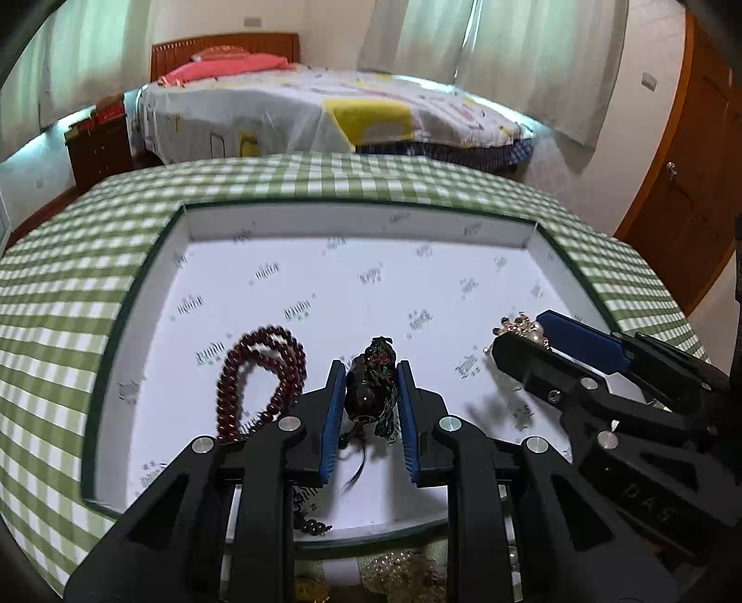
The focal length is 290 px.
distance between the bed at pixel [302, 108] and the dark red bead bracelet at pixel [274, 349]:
43.0 centimetres
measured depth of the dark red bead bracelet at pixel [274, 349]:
14.0 centimetres
